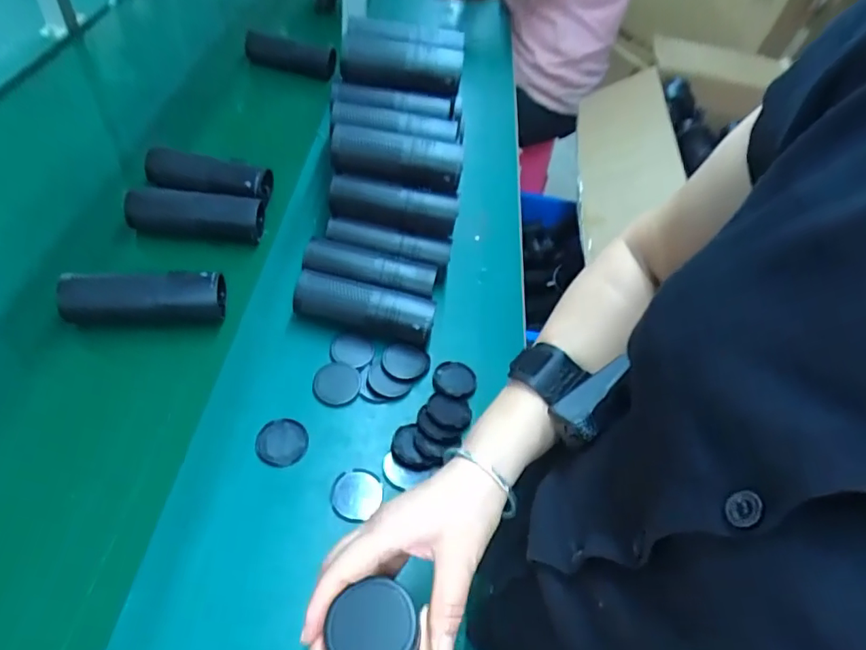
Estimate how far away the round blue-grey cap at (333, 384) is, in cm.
57.6
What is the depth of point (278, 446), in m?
0.525
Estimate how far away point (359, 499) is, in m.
0.505
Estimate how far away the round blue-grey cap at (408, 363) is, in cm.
59.6
